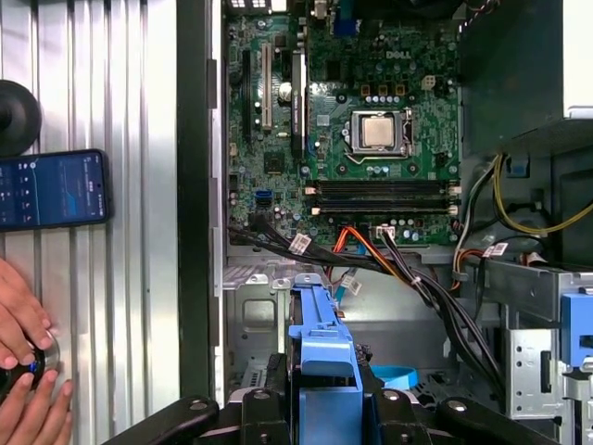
**Please estimate how far the surface at column 536, row 46 lies from the phone @ column 52, row 190. (Unit: centimeters) Roughly is fine. Reply in plain English.**
They're about 46 centimetres apart.

**Does the surface at column 425, row 55 sit beyond the 30 centimetres mark from the camera? True or false?**
true

**The phone @ column 52, row 190 and the surface at column 410, row 411: which of them is farther from the lens? Reply in plain English.**
That would be the phone @ column 52, row 190.

**The surface at column 273, row 200 is how far from the camera in centimeters? Roughly is fine. Reply in plain English.**
Looks like 38 centimetres.

**How far from the camera would you say the surface at column 536, row 46 is in centimeters? Roughly is fine. Reply in plain English.**
The depth is 27 centimetres.

**Give the range difference of the surface at column 506, row 21 relative to the surface at column 561, row 57. (Unit: centimeters) Roughly is fine. Reply in plain English.**
Around 6 centimetres, I think.

